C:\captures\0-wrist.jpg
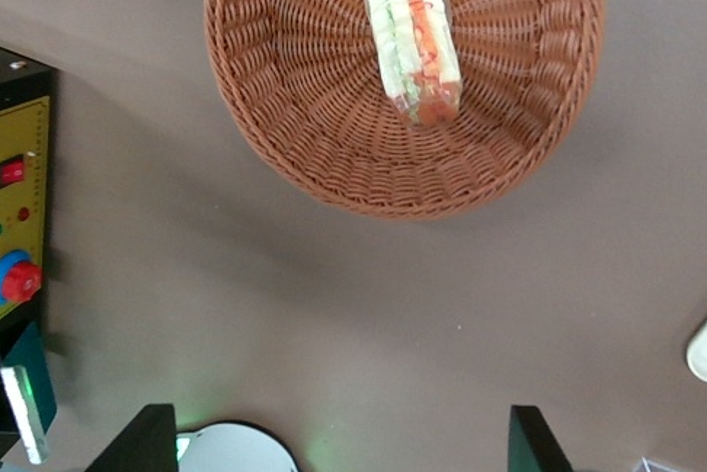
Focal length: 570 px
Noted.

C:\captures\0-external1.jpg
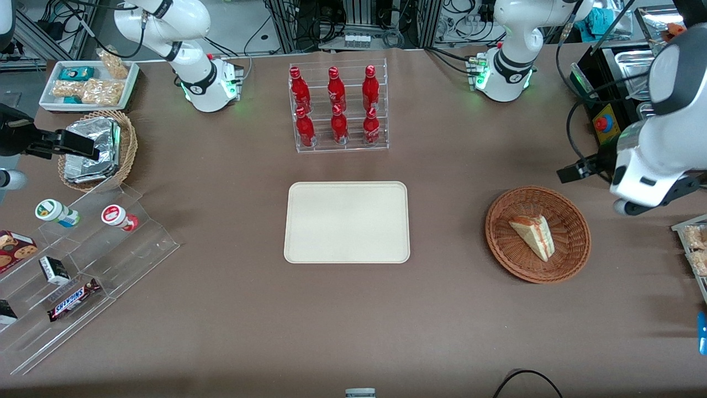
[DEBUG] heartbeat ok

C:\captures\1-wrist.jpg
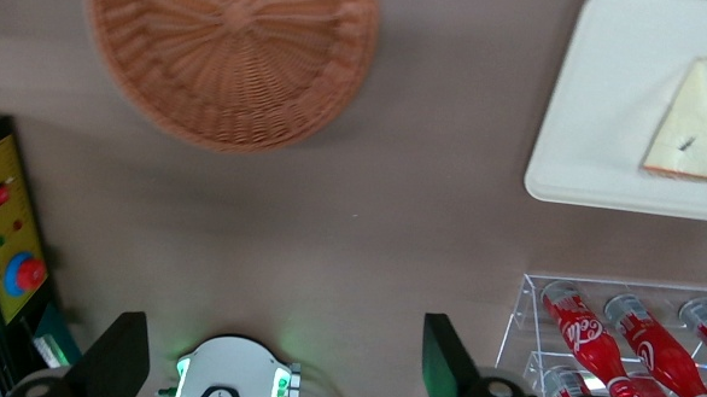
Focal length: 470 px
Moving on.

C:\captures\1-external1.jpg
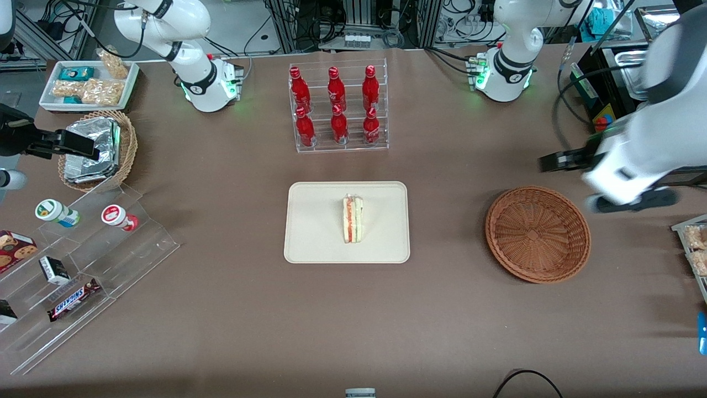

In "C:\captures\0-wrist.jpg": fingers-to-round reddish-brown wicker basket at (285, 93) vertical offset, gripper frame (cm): up by 12
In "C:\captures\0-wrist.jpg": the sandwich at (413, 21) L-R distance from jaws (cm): right by 3
